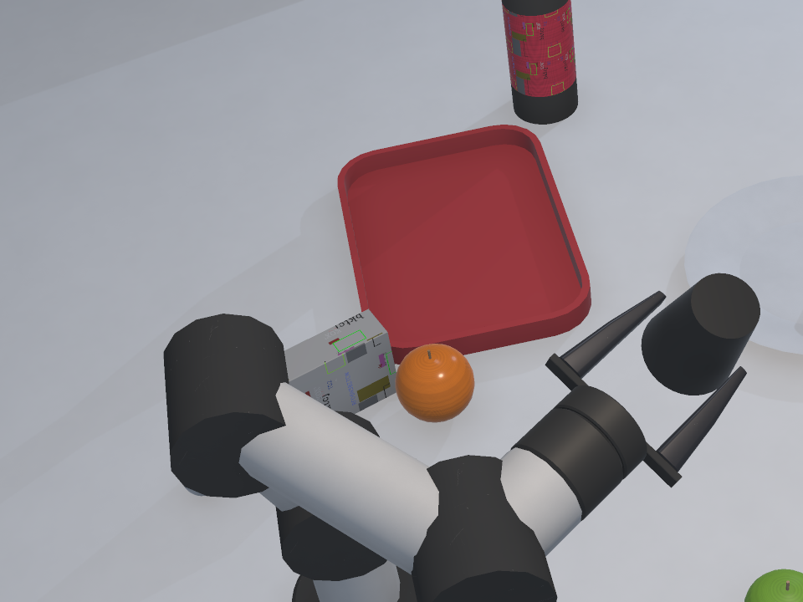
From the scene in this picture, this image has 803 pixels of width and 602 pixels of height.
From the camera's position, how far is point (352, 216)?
1631mm

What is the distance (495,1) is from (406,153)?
333 millimetres

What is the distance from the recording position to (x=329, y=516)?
3.293ft

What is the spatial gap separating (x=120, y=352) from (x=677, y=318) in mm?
679

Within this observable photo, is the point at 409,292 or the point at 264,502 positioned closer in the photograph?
the point at 264,502

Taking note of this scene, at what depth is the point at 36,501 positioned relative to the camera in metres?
1.406

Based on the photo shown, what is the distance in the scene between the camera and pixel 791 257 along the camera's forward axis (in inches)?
58.59

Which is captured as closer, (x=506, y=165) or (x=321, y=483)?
(x=321, y=483)

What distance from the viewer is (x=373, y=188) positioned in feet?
5.445

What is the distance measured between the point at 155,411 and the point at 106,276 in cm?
22.2

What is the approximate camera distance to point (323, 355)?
137.1cm

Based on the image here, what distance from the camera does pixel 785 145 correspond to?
1.617 meters

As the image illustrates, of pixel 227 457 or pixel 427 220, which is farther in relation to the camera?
pixel 427 220

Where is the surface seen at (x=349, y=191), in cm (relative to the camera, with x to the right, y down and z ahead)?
(-5.9, -12.4, 166.3)

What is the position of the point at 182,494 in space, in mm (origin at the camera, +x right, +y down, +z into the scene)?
(-206, 183, 1386)

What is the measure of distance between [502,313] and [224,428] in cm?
54.3

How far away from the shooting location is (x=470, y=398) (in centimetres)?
138.5

